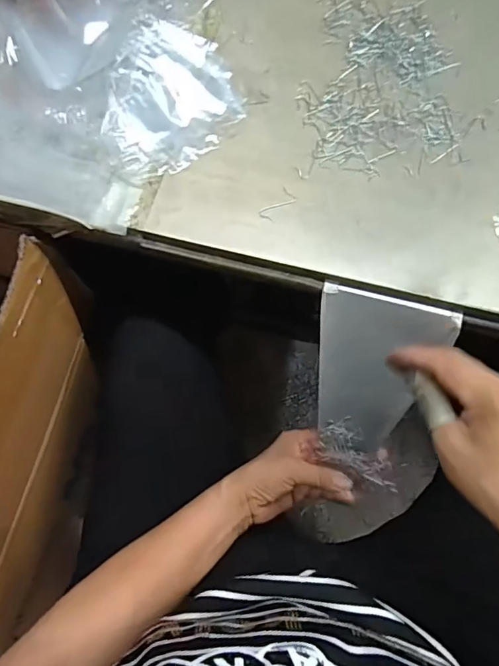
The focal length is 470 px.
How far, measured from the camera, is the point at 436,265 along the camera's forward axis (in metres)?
0.399

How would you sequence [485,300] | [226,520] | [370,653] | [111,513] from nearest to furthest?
[370,653] < [485,300] < [226,520] < [111,513]

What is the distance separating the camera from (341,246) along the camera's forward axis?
0.407 m

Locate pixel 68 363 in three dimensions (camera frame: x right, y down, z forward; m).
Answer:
(-0.215, 0.037, 0.555)

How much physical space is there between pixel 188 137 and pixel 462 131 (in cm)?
25.5

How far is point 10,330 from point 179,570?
26.3 centimetres

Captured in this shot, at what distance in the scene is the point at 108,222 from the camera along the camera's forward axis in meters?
0.421

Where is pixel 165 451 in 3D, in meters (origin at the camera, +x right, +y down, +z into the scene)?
(-0.095, 0.133, 0.525)

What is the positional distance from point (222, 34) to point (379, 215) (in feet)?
0.823

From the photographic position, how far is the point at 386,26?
46.6 cm

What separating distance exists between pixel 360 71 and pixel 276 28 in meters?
0.101

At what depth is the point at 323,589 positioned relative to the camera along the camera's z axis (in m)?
0.374

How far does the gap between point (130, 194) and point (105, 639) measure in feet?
1.203

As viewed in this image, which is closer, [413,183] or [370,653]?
[370,653]

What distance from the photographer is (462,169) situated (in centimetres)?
42.4

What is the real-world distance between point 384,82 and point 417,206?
13.7 cm

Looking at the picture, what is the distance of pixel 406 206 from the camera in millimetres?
414

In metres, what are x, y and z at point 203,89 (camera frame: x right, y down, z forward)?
(-0.044, -0.235, 0.451)

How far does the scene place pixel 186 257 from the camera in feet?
1.387

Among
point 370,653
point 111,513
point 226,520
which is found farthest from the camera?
point 111,513

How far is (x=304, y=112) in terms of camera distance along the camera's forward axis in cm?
44.4

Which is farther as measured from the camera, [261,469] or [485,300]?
[261,469]

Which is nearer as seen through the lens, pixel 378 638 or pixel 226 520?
pixel 378 638
